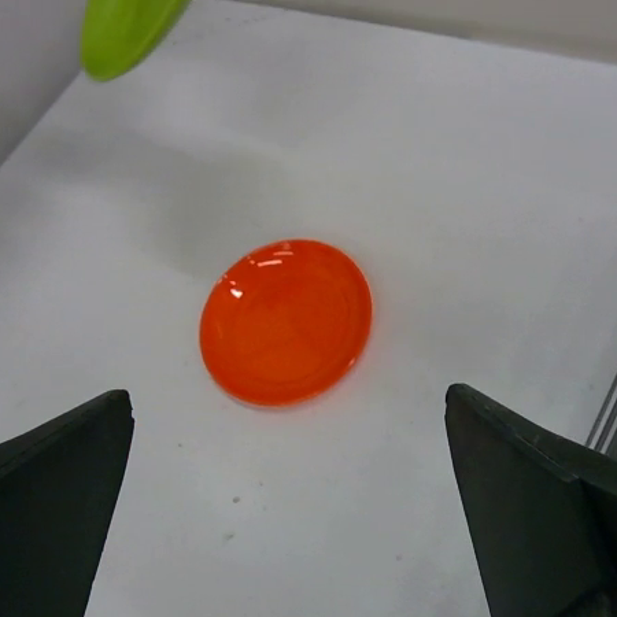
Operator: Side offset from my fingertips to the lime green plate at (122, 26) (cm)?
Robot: Roughly 9.4 cm left for the lime green plate at (122, 26).
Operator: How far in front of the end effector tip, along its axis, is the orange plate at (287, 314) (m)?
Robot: The orange plate at (287, 314) is 0.224 m ahead.
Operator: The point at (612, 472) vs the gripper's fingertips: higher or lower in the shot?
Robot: The point at (612, 472) is lower in the shot.
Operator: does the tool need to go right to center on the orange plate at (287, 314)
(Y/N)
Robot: N.
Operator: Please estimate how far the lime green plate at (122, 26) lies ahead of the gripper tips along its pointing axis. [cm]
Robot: 23.3 cm from the fingertips.
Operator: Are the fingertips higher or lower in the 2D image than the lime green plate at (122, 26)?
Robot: The fingertips are lower in the 2D image.
